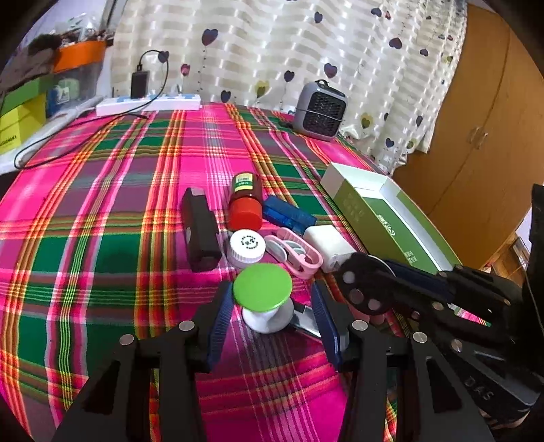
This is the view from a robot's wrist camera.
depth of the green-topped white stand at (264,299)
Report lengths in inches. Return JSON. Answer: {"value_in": 4.2}
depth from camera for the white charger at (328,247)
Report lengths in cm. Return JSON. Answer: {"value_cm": 17.0}
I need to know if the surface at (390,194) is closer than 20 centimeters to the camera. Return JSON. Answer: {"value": false}
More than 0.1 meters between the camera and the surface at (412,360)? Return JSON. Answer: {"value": false}
